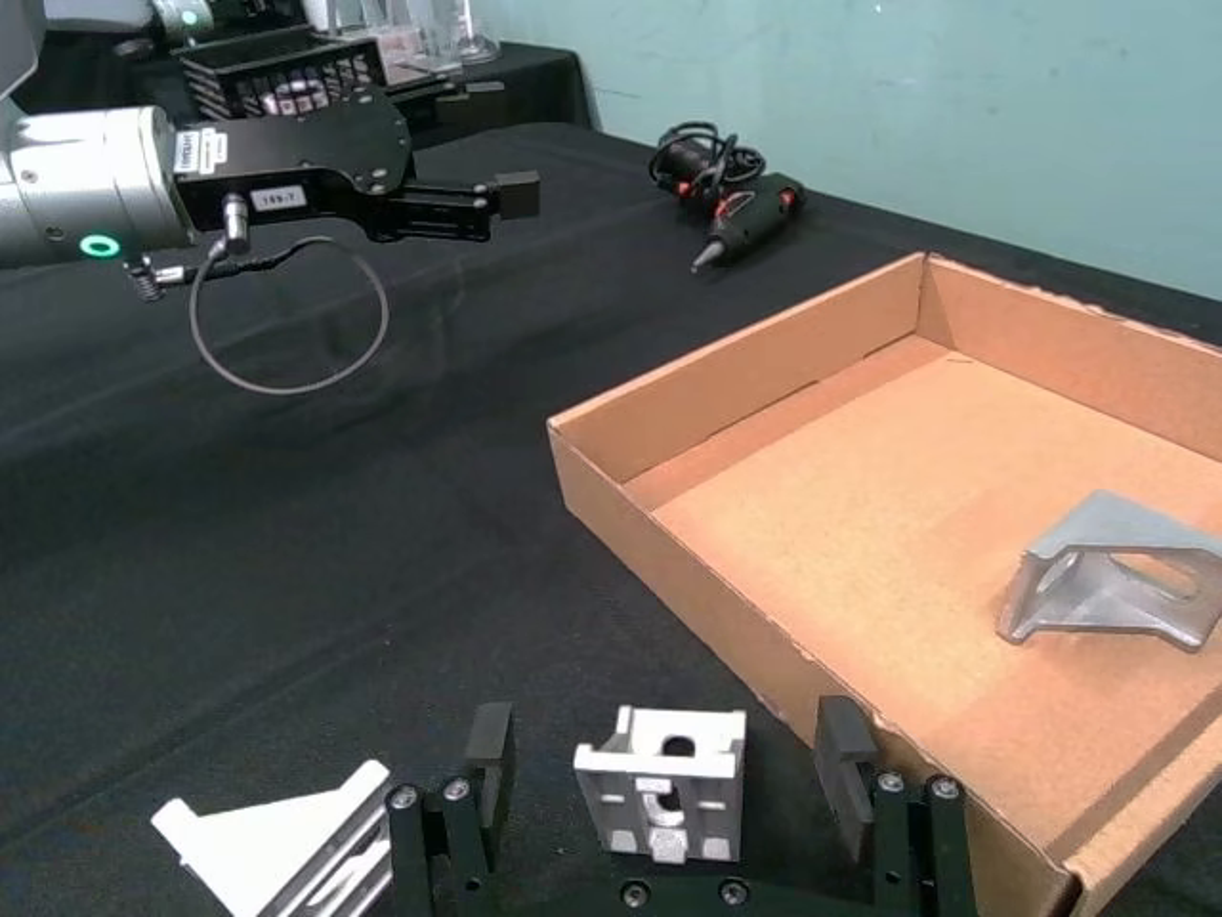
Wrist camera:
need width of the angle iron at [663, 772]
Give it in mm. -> 35 millimeters.
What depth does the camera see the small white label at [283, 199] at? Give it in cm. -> 32.0 centimeters.
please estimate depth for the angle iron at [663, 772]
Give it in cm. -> 15.8 centimeters.
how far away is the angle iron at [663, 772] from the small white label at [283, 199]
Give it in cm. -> 28.4 centimeters.
